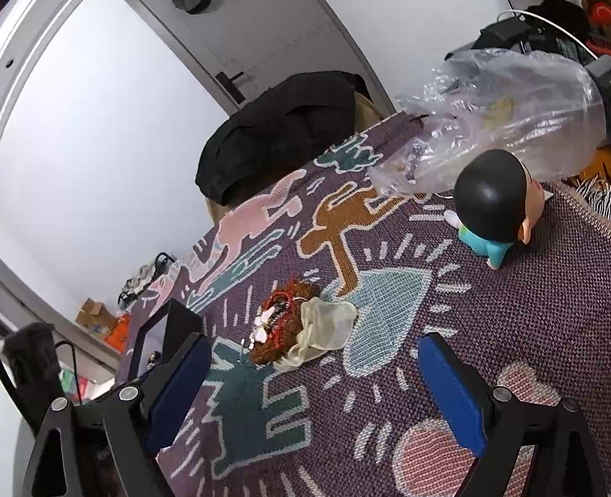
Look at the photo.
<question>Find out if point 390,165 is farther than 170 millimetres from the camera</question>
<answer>yes</answer>
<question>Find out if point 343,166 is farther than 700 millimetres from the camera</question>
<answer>no</answer>
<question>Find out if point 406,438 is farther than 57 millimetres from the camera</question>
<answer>yes</answer>
